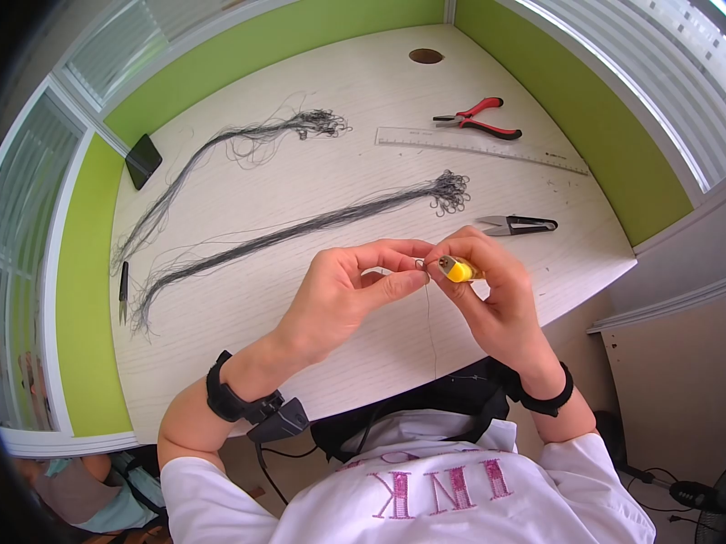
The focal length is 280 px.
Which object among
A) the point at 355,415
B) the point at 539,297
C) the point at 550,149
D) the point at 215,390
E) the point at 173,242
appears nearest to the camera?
the point at 215,390

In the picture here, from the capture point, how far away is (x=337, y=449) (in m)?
0.401

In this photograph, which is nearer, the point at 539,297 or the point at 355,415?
the point at 539,297

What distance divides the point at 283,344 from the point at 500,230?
0.245 m

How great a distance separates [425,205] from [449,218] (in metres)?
0.031

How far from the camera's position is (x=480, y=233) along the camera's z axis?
196 millimetres

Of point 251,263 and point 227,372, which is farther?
point 251,263

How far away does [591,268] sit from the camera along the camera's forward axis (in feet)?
0.825

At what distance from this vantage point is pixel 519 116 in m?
0.318

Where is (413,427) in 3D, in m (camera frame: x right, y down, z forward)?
(0.069, 0.228, 0.359)

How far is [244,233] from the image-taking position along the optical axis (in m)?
0.324

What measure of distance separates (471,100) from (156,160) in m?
0.562

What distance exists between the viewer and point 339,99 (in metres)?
0.361

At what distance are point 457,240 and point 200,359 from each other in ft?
1.023

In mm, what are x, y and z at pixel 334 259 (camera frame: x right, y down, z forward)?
(-20, -9, 197)

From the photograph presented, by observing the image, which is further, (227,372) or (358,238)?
(358,238)

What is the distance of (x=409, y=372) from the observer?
259 mm

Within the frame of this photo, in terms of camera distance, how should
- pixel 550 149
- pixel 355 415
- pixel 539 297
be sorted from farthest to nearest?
pixel 355 415
pixel 550 149
pixel 539 297

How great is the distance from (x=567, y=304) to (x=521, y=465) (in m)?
0.184

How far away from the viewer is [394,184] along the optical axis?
31.0 centimetres

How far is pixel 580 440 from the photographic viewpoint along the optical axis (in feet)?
0.653

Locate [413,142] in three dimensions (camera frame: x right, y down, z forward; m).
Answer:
(0.062, -0.165, 0.323)

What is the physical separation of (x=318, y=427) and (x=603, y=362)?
1.067 metres
